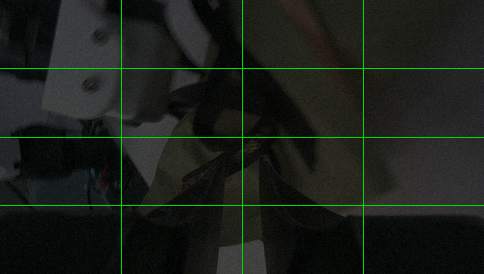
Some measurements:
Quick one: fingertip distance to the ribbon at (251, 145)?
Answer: 0.079 meters
